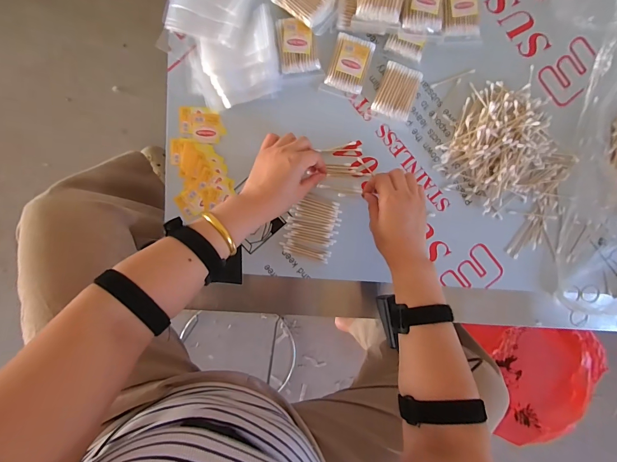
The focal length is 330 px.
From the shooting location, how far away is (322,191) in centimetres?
50.8

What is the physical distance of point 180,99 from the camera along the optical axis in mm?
490

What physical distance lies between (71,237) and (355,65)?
0.453 metres

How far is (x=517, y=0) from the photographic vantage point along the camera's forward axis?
1.614 ft

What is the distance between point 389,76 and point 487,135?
0.538 ft

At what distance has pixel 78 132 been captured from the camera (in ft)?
2.982

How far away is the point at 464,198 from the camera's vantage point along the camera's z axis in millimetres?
520

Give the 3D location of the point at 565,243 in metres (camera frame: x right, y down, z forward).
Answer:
(0.409, 0.019, 0.529)

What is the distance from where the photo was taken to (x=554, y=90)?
20.29 inches

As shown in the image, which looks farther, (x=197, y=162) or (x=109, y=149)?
(x=109, y=149)

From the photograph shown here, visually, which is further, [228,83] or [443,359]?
[228,83]

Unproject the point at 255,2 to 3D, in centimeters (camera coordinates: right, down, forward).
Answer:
(-7.6, -32.8, 47.6)

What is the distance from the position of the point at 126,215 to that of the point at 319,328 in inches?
26.95

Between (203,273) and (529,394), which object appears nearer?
(203,273)

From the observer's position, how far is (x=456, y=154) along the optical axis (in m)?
0.494

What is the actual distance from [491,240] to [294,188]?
0.332 meters

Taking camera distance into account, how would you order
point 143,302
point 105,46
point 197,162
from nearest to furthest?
point 143,302, point 197,162, point 105,46

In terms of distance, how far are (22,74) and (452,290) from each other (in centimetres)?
116.2

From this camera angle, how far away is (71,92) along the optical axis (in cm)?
89.3

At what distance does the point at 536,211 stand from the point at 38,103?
1185 millimetres

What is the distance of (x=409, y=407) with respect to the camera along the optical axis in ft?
1.178

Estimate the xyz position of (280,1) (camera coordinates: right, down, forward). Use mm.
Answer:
(-38, -318, 459)

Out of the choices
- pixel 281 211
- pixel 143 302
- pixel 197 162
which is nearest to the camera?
pixel 143 302
